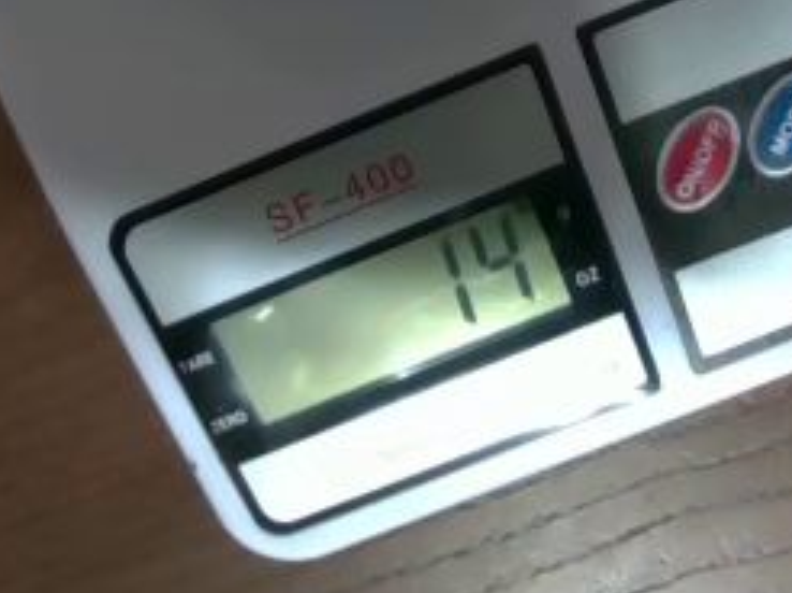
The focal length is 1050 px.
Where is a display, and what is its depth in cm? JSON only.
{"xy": [468, 281], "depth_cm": 15.7}
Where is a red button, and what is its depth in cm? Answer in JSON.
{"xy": [697, 156], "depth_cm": 15.3}
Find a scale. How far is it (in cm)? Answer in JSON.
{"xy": [503, 178], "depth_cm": 15.3}
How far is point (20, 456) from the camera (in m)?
0.181
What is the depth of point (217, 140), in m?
0.148
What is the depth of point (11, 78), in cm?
14.5
